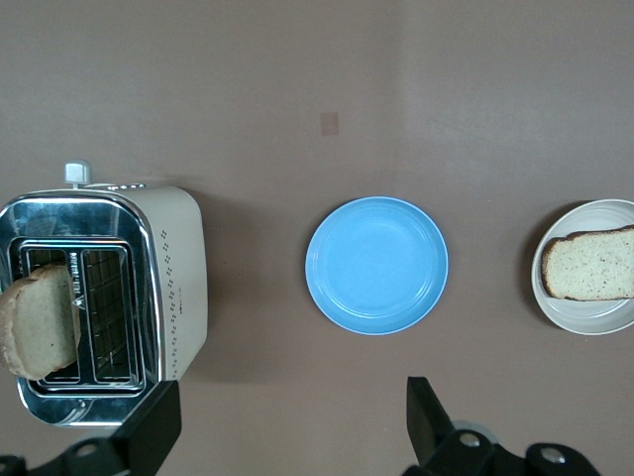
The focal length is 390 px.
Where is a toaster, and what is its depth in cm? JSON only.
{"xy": [129, 242], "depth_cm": 36.2}
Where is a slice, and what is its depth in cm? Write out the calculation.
Position in the image: (586, 265)
Opposite edges: (586, 232), (590, 300)
Size in the image = √((590 - 586)² + (300 - 232)²) = 68 px
Actual size ≈ 10.1 cm
Distance from the camera = focal length · actual size / size in the image = 390 · 10.1 / 68 = 57.9 cm
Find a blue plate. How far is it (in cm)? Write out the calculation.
Position in the image: (377, 260)
Opposite edges: (306, 258), (447, 272)
Size in the image = √((447 - 306)² + (272 - 258)²) = 142 px
Actual size ≈ 20.0 cm
Distance from the camera = focal length · actual size / size in the image = 390 · 20.0 / 142 = 54.9 cm
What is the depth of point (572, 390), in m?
0.595
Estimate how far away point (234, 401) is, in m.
0.594
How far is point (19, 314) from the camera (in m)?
0.339
